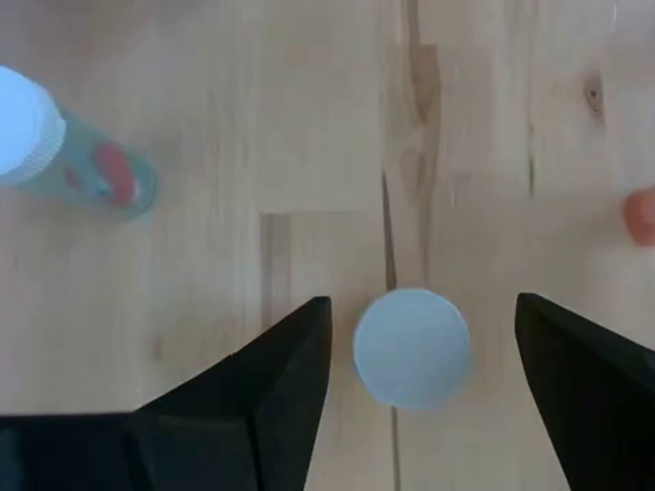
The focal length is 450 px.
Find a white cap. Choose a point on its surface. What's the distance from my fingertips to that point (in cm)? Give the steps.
Where the fingertips would meet: pixel (436, 318), depth ≈ 10.9 cm
White cap: pixel (10, 122), depth ≈ 9.3 cm
Ahead = object depth − fingertip depth = 9.3 − 10.9 = -1.6 cm
Right of the fingertips ≈ -9.2 cm
Down from the fingertips ≈ -4.4 cm
Straight-line distance = √(ahead² + right² + down²) = √((-1.6)² + (-9.2)² + (-4.4)²) = 10.3 cm
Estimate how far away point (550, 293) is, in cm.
16.2
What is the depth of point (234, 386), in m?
0.062
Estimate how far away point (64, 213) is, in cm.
15.1
